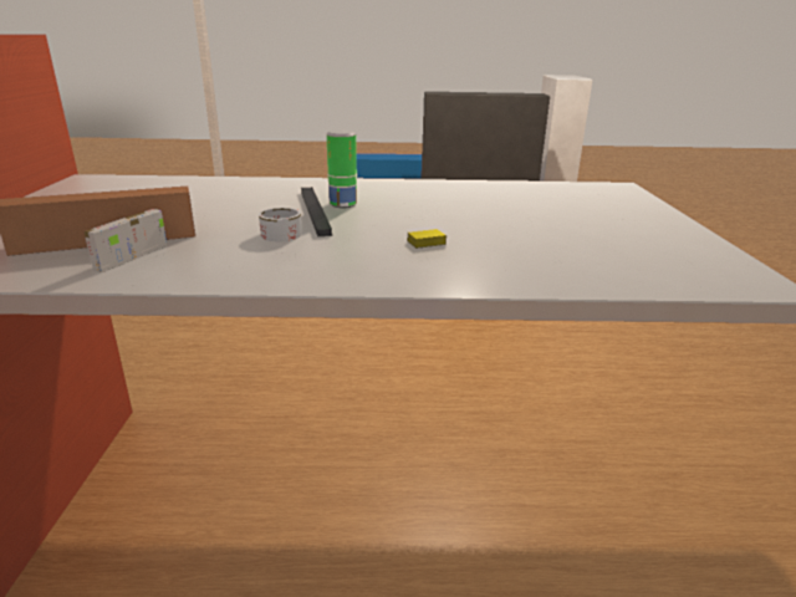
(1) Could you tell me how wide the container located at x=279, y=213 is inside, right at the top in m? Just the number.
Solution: 0.06
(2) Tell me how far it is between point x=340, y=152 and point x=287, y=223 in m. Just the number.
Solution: 0.21
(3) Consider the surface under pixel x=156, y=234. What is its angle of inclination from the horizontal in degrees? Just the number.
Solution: 90
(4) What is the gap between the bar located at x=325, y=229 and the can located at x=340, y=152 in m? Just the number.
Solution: 0.02
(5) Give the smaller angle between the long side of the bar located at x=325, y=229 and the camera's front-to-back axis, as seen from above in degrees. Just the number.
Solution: 15
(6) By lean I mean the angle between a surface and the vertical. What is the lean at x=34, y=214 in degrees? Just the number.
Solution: 0
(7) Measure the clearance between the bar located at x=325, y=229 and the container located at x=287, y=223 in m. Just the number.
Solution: 0.02
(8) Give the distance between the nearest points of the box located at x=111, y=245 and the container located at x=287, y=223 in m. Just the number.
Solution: 0.14
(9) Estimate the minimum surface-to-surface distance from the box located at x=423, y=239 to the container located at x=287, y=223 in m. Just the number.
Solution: 0.17
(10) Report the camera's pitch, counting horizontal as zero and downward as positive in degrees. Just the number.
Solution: 25
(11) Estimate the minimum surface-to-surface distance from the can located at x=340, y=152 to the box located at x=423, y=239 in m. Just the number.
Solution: 0.21
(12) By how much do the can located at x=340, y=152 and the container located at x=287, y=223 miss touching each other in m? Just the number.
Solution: 0.14
